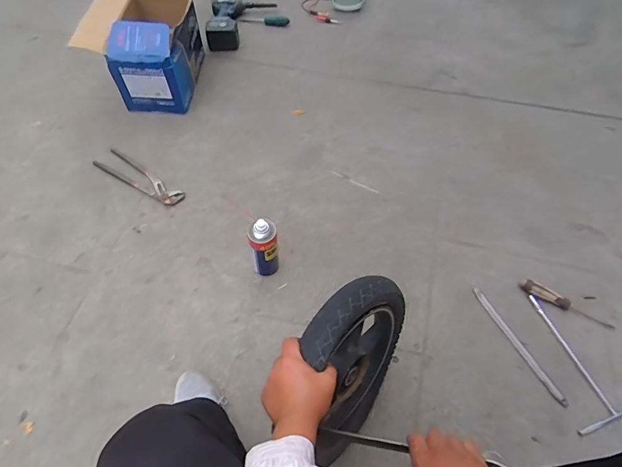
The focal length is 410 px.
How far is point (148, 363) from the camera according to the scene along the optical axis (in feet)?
2.873

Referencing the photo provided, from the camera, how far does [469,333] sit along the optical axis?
0.944 metres

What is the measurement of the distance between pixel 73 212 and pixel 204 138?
17.38 inches

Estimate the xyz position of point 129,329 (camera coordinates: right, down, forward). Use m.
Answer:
(-0.420, 0.222, 0.909)

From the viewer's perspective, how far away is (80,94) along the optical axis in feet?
4.373

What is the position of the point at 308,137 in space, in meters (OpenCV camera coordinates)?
(-0.011, -0.296, 1.269)

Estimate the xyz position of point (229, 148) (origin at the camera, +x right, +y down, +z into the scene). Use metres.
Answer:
(-0.254, -0.258, 1.243)

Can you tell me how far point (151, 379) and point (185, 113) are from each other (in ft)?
2.801

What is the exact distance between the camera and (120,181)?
1.138 metres

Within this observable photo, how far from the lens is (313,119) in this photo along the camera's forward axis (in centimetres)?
132.0

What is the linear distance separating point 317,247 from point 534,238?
1.967 ft

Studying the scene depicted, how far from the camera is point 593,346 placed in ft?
3.135

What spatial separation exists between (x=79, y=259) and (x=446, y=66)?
4.371 ft

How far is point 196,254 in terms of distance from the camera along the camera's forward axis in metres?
1.000

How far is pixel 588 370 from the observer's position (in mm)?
926

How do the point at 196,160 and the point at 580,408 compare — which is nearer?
the point at 580,408

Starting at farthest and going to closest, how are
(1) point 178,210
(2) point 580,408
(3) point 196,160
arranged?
(3) point 196,160 > (1) point 178,210 > (2) point 580,408

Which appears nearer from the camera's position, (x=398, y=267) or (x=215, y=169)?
(x=398, y=267)

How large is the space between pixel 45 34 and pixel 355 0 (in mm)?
1203

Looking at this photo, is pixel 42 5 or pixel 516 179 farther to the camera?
pixel 42 5

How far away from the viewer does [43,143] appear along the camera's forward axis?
4.098ft

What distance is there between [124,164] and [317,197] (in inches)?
22.87

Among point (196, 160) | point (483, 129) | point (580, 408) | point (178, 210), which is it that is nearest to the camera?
point (580, 408)
